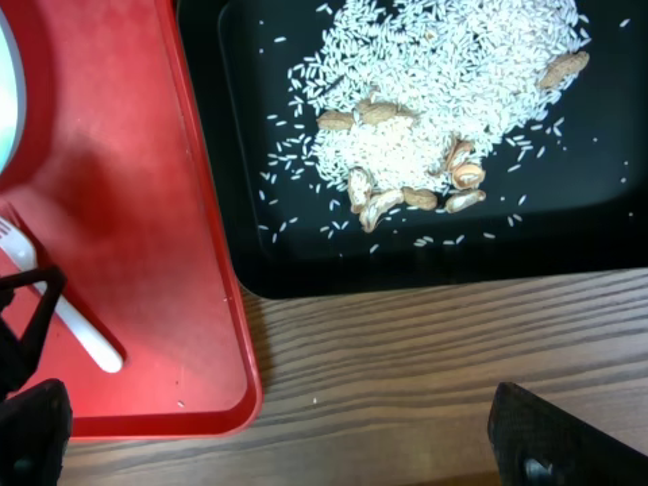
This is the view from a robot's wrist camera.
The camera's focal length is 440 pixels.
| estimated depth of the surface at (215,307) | 31.9 cm. |
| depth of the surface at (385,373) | 32.8 cm. |
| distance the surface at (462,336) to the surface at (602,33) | 19.5 cm. |
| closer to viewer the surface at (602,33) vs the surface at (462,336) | The surface at (602,33). |
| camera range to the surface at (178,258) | 30.7 cm. |
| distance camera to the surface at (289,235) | 29.5 cm. |
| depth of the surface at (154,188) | 29.0 cm. |
